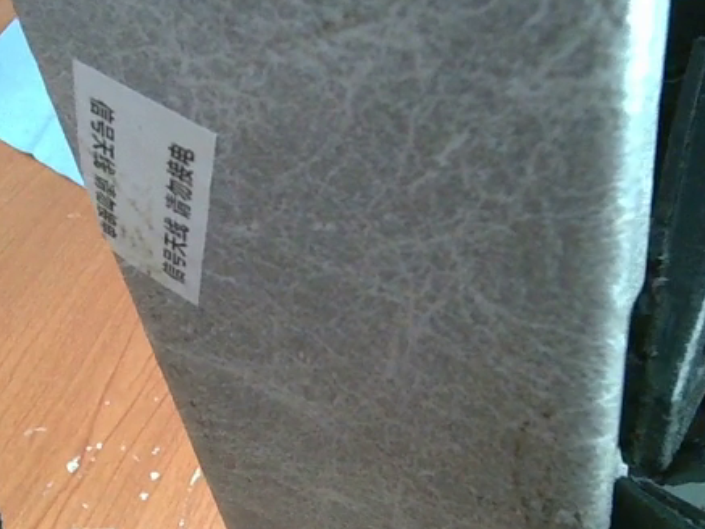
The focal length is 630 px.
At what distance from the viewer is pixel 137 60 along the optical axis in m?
0.077

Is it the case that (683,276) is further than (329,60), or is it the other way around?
(683,276)

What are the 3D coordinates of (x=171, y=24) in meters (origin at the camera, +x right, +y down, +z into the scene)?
(-0.021, -0.028, 0.072)

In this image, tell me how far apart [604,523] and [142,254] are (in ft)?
0.257

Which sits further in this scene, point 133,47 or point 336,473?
point 336,473

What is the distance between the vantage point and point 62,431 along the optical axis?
11.98 inches

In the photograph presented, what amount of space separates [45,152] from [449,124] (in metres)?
0.380

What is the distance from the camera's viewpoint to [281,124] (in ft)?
0.239

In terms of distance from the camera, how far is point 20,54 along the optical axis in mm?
406

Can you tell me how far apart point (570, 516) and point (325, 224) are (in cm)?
5.2

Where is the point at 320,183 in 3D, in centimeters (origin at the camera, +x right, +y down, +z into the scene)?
(-0.4, -1.0, 7.5)

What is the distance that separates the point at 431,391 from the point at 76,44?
0.066m

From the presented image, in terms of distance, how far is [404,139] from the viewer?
0.220 feet

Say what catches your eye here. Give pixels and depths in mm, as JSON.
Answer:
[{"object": "white label", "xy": [146, 183], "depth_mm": 89}, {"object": "pale blue cloth", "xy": [23, 99], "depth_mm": 390}]

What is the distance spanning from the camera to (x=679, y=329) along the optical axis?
0.103m

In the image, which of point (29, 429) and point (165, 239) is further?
point (29, 429)

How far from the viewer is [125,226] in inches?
3.82

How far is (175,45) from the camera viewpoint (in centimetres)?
7.4
